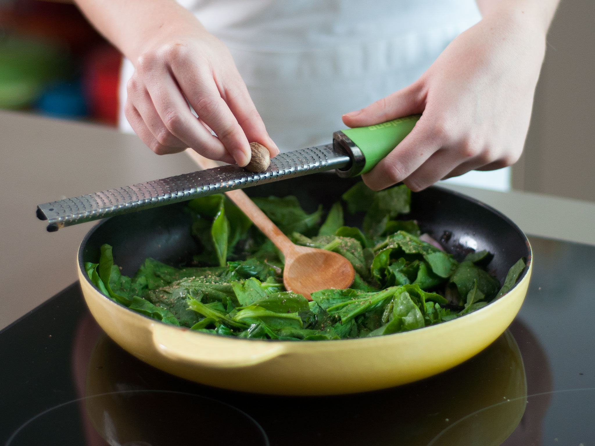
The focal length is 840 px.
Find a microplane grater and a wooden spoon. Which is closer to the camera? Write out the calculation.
Microplane grater: at (233, 177), depth ≈ 53.5 cm
Wooden spoon: at (297, 257), depth ≈ 62.5 cm
Depths: 53.5 < 62.5
Answer: microplane grater
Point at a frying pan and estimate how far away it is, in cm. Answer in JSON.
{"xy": [309, 355], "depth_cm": 45.9}
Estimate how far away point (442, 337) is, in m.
0.476
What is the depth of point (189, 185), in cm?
52.1
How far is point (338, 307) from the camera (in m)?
0.553
